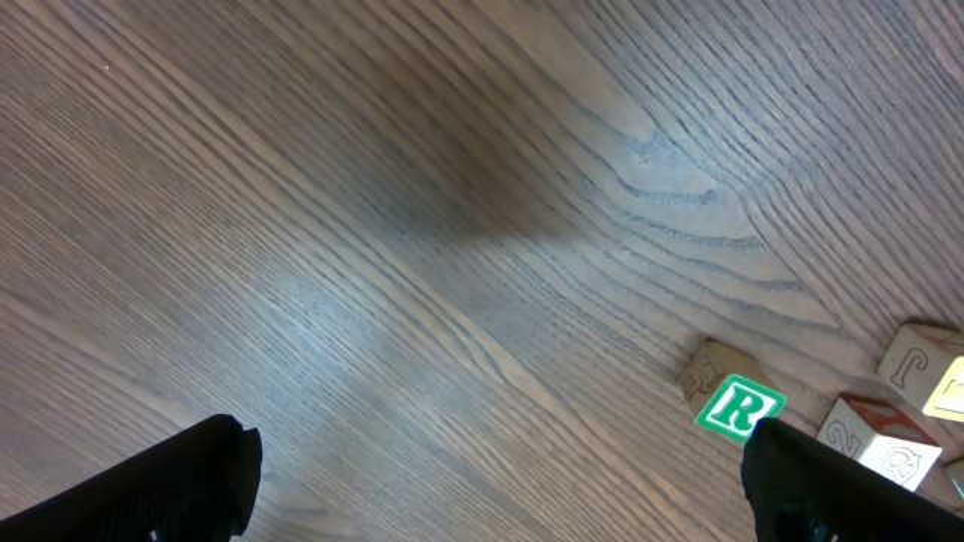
**Tell me whether the tan cube at pixel [922, 363] is left or right of the end effector.**
Right.

**Determine the axial distance between the fingertips and the tan cube at pixel [922, 363]. I need it in cm. Roughly is fine.**
10 cm.

